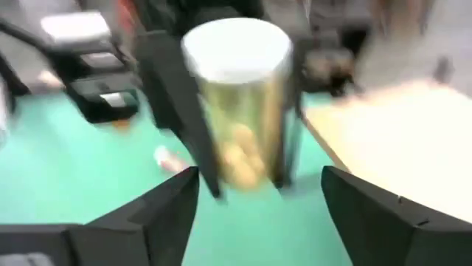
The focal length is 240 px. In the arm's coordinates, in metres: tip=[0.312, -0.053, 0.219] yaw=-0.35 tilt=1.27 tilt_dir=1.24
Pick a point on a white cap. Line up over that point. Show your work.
White cap: at (237, 48)
Going straight down, the gripper lands at: (260, 174)
Gap right in the image ≈ -0.006 m
Gap up in the image ≈ -0.014 m, ignoring height (the point only appears above the landing spot because of the viewpoint)
Image right, in the arm's axes = (cos(yaw), sin(yaw)) = (cos(-0.35), sin(-0.35)) = (0.939, -0.343)
Image up, in the arm's axes = (-sin(yaw), cos(yaw)) = (0.343, 0.939)
Move = gap right · image right + gap up · image up = -0.006 · (0.939, -0.343) + (-0.014) · (0.343, 0.939) = (-0.010, -0.011) m
New position = tip + move = (0.312, -0.053) + (-0.010, -0.011) = (0.302, -0.064) m
Length of the move = √((-0.010)² + (-0.011)²) = 0.015 m
Lined up before moving (within 0.02 m)? 0.015 < 0.02, so yes
